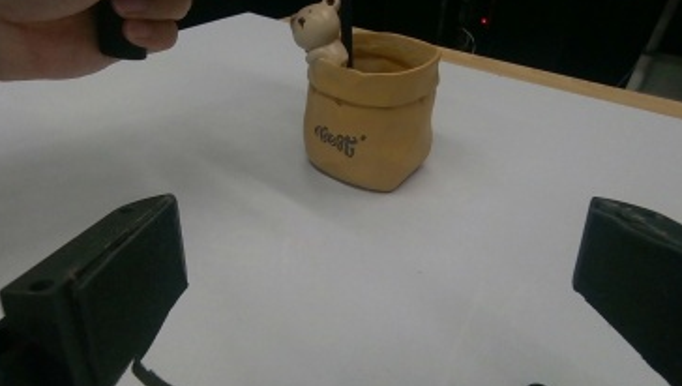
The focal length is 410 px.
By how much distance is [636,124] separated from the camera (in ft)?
1.041

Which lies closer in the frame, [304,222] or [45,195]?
[304,222]

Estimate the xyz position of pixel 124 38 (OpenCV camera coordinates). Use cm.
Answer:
(-11.7, -8.4, 22.3)

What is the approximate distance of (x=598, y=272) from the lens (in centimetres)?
8.3

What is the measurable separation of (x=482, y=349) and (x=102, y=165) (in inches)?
10.68

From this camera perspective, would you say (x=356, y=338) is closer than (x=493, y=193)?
Yes

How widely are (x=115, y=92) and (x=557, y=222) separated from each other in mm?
390

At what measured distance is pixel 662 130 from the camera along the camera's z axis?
30.9 centimetres

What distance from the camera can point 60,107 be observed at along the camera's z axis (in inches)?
14.38

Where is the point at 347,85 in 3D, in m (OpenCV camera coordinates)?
(0.004, -0.058, 0.221)

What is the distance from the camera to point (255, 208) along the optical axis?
0.812 ft

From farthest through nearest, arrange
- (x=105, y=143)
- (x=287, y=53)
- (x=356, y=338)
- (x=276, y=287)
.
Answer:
1. (x=287, y=53)
2. (x=105, y=143)
3. (x=276, y=287)
4. (x=356, y=338)

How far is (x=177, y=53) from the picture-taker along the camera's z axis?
0.478 m

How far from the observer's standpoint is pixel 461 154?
0.290 metres

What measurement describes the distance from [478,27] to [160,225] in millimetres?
2047

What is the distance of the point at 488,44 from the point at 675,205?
1792 millimetres

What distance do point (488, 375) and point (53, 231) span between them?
0.241 meters

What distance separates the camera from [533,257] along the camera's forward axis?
209mm

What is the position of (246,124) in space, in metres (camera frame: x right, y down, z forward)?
(-0.077, -0.056, 0.335)

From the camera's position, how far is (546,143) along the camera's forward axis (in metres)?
0.299

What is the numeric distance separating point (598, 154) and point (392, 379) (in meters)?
0.228

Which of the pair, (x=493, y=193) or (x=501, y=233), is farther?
(x=493, y=193)

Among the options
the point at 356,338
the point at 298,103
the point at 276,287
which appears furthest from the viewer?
the point at 298,103
